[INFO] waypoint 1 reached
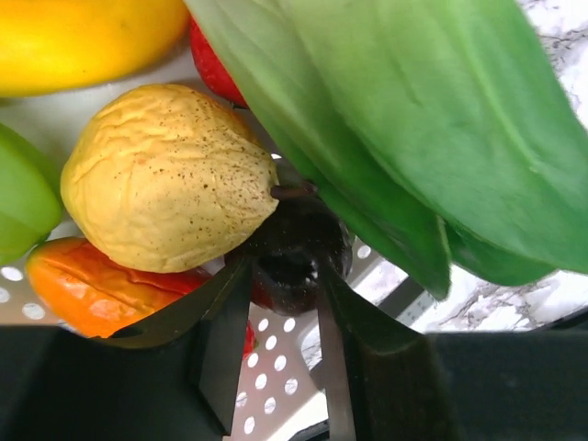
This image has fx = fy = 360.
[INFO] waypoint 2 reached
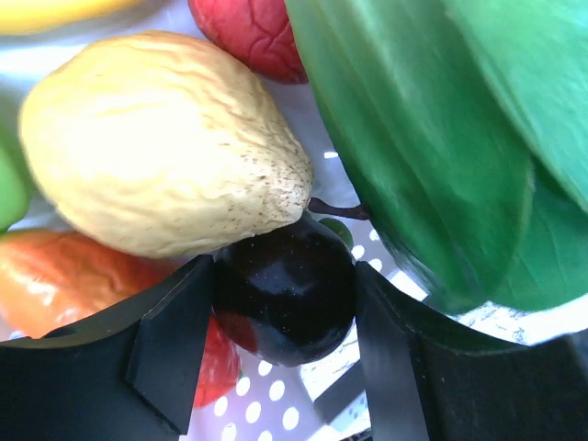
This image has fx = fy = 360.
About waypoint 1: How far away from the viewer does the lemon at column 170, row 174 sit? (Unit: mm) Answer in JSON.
{"answer_mm": 111}

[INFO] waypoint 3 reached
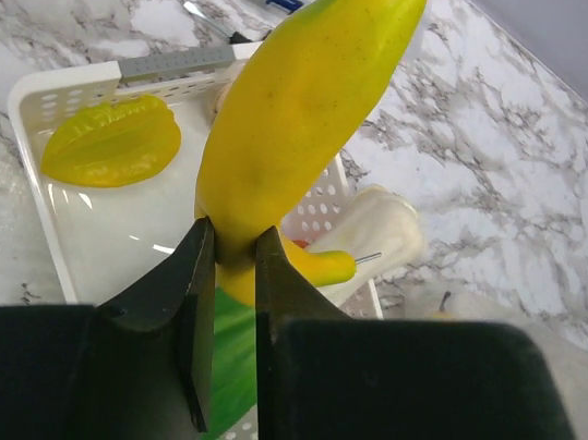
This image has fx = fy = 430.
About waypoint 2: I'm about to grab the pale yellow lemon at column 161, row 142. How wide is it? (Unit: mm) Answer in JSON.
{"answer_mm": 68}

